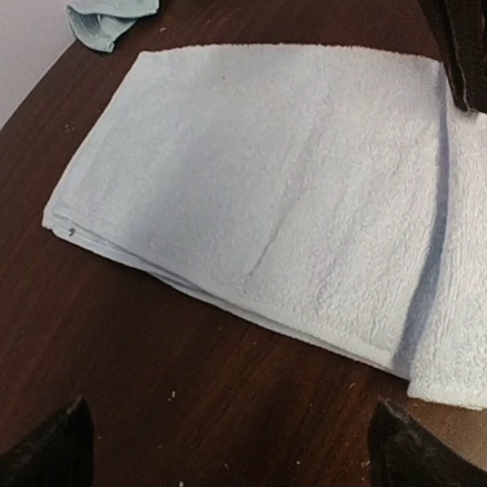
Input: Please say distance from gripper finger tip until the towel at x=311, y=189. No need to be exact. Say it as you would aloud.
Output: One hundred twenty-two millimetres
